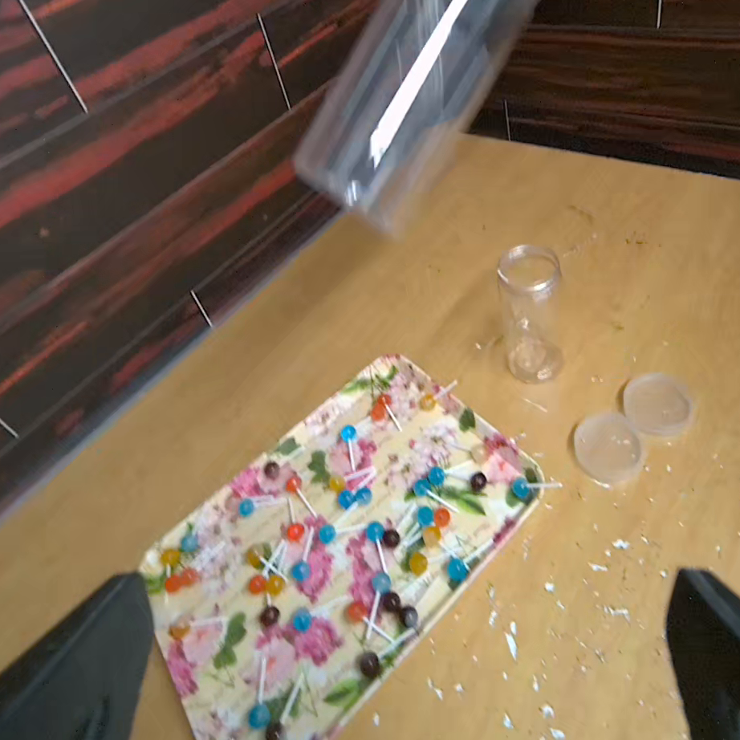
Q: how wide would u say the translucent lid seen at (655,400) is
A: It's about 5.7 cm across.
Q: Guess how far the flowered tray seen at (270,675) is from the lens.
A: The depth is 38.1 cm.
